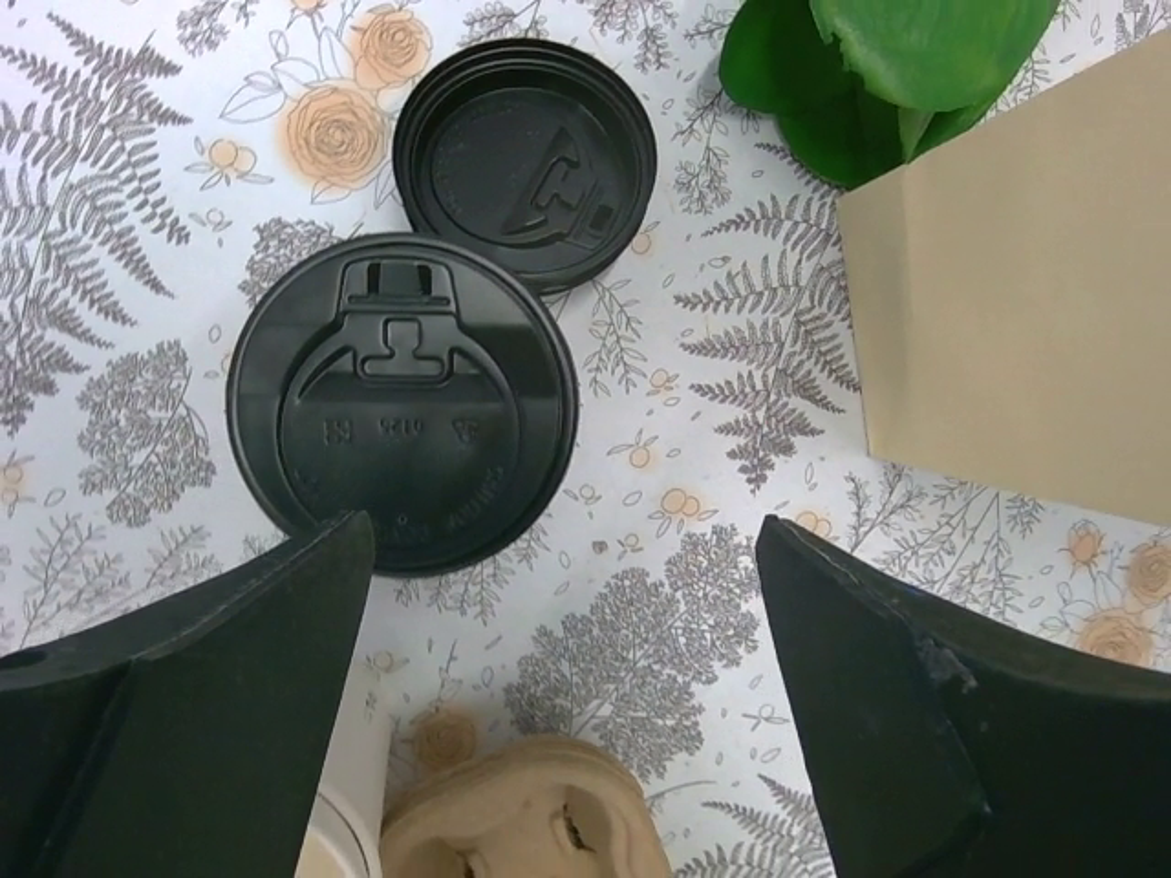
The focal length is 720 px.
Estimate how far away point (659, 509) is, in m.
0.306
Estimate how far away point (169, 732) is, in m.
0.076
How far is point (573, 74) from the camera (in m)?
0.263
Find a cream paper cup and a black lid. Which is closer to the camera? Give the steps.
Cream paper cup: at (339, 849), depth ~ 17.9 cm
Black lid: at (522, 138), depth ~ 26.5 cm
Comparison: 17.9 < 26.5
Closer: cream paper cup
